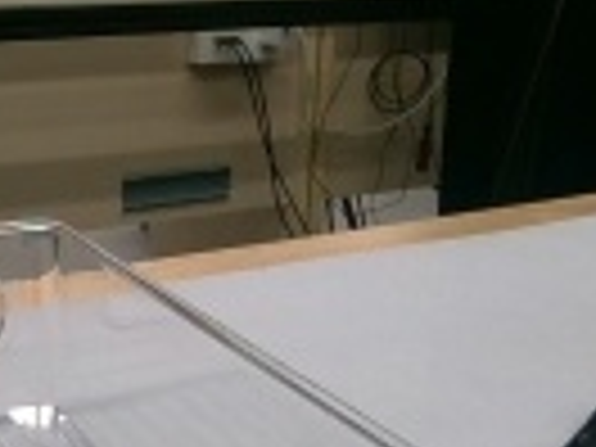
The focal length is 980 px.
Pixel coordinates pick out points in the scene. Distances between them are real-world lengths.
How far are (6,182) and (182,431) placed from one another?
135.7cm

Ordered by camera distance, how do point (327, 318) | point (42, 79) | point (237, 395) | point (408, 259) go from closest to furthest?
point (237, 395) < point (327, 318) < point (408, 259) < point (42, 79)

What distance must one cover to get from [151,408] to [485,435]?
14.0 cm

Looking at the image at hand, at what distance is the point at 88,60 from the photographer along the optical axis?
1557 mm

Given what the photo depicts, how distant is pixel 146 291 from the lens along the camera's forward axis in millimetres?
274

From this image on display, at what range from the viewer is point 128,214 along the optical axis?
1.696 m

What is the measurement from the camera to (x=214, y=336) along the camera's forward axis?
24.6 centimetres

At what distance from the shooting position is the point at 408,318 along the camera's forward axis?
0.478 metres

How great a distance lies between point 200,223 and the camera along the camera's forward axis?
70.59 inches

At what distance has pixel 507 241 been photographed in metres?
0.609

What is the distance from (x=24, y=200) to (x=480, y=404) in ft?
4.241

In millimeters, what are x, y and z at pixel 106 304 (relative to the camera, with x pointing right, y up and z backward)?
(-60, -25, -299)

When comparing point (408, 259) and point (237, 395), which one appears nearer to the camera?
point (237, 395)

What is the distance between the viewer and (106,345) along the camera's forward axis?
0.995ft

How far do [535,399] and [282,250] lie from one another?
27.9 centimetres

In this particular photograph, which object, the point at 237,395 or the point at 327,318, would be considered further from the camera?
the point at 327,318

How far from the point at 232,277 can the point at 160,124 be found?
118.7 cm

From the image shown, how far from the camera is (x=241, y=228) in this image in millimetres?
1837

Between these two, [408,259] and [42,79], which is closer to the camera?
[408,259]

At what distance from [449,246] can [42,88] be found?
1.075 m

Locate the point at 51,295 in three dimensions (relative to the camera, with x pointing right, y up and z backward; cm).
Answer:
(-8.5, -2.5, -33.0)

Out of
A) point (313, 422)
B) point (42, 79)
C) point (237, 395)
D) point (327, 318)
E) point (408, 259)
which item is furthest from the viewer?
point (42, 79)

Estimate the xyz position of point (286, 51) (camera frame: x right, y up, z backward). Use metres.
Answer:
(-0.029, 0.298, -1.775)
